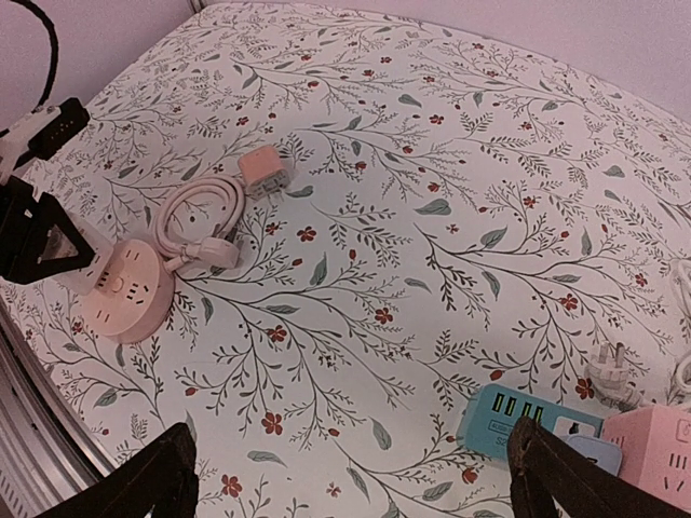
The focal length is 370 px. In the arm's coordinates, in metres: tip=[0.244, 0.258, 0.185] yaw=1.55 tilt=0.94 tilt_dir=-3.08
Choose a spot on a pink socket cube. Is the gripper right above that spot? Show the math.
Pink socket cube: at (649, 423)
Spot straight below the gripper: (378, 443)
Offset right in the picture ≈ 0.165 m
Offset up in the picture ≈ -0.016 m (as if seen from straight overhead; perspective puts the point's pixel above the landing spot)
Picture right, in the arm's axes = (cos(yaw), sin(yaw)) = (cos(1.55), sin(1.55)) = (0.021, 1.000)
Picture up, in the arm's axes = (-sin(yaw), cos(yaw)) = (-1.000, 0.021)
Move = offset right * picture right + offset up * picture up = 0.165 * (0.021, 1.000) + (-0.016) * (-1.000, 0.021) = (0.019, 0.165) m
Goal = tip + move = (0.244, 0.258) + (0.019, 0.165) = (0.263, 0.423) m
Length of the move = sqrt(0.019^2 + 0.165^2) = 0.166 m
Lined up (within 0.02 m)? 0.166 >= 0.02, so no
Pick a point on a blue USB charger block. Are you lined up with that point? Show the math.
Blue USB charger block: at (495, 409)
Spot straight below the gripper: (378, 443)
Offset right in the picture ≈ 0.081 m
Offset up in the picture ≈ 0.016 m
Picture right, in the arm's axes = (cos(yaw), sin(yaw)) = (cos(1.55), sin(1.55)) = (0.021, 1.000)
Picture up, in the arm's axes = (-sin(yaw), cos(yaw)) = (-1.000, 0.021)
Move = offset right * picture right + offset up * picture up = 0.081 * (0.021, 1.000) + 0.016 * (-1.000, 0.021) = (-0.014, 0.081) m
Goal = tip + move = (0.244, 0.258) + (-0.014, 0.081) = (0.230, 0.339) m
Length of the move = sqrt((-0.014)^2 + 0.081^2) = 0.082 m
Lined up (within 0.02 m)? 0.082 >= 0.02, so no
